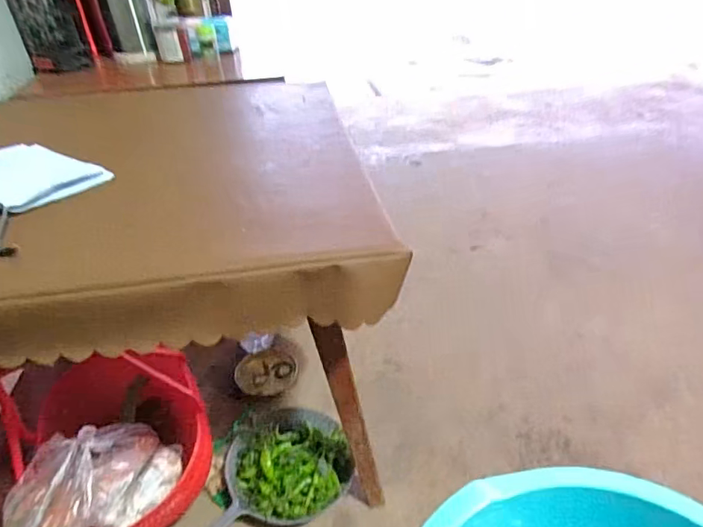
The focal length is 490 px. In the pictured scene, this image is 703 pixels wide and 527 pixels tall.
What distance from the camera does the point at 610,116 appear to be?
231.3cm

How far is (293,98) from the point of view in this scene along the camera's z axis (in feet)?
3.24

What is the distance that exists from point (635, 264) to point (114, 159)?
1.38 meters

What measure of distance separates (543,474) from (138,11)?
4.342 feet

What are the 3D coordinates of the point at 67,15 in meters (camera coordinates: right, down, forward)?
(-0.657, -0.575, 1.175)

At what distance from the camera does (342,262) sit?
0.56m

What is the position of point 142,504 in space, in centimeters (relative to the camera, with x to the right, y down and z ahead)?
(-35.1, 40.5, 82.3)

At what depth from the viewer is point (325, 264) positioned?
1.829 ft

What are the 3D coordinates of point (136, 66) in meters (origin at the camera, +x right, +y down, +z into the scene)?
(-0.544, -0.498, 1.277)

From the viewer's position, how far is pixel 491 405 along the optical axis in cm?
107.0

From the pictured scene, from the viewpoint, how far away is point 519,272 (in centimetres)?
148.1

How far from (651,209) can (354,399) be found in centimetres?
134.3

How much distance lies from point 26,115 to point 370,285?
679 mm

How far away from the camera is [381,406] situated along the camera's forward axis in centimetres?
110.4

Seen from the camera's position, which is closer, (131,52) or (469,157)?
(131,52)

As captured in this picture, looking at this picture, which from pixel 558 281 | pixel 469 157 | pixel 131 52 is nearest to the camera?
pixel 131 52

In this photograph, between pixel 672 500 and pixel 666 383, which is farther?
pixel 666 383

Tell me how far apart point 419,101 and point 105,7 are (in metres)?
1.80

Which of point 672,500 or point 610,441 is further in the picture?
point 610,441

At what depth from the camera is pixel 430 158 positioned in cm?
207.4

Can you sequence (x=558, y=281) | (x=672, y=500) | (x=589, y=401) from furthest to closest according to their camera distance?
(x=558, y=281) → (x=589, y=401) → (x=672, y=500)

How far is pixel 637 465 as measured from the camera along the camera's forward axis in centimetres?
93.9

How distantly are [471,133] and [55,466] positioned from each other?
207.7 centimetres
